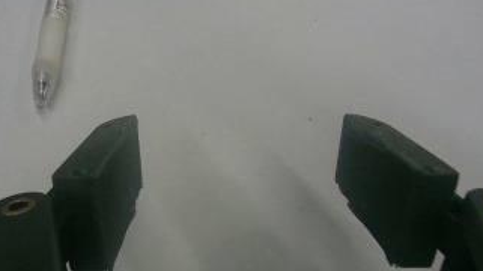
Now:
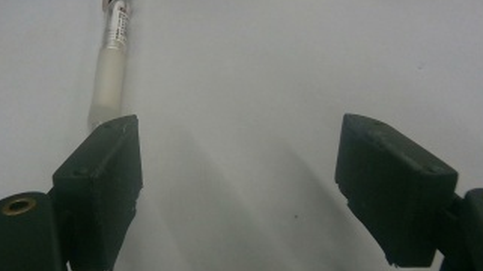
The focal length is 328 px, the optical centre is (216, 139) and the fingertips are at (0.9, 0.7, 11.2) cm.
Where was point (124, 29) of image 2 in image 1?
[64, 1]
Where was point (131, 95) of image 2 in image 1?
[72, 70]
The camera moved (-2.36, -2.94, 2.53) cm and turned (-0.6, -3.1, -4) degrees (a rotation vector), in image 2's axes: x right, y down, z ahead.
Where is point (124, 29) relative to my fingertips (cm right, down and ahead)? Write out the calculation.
Same point in image 1: (64, 1)
Lens distortion: small
Without the rotation = (64, 1) rotated by (0.6, 3.1, 4) degrees = (94, -9)
Shift in y = -9 - 29 = -38 px
Pixels from centre = -9 - 139 = -148 px
Depth = (focal length * move down - pixels from centre * move ahead) / shift = (328 * (-2.94) - (-148) * 2.53) / (-38) = (-964.32 - (-374.44)) / (-38) = -589.88 / (-38) = 15.5 cm
Right of the camera = (x - centre x) * depth / focal length = (124 - 216) * 15.5 / 328 = -4.3 cm
Down from the camera = (y - centre y) * depth / focal length = (29 - 139) * 15.5 / 328 = -5.2 cm
Offset = (right, down, depth) - fingertips = (-4.3, -5.2, 15.5) - (0.9, 0.7, 11.2) = (-5.2, -5.9, 4.3) cm
Between the fingers? no
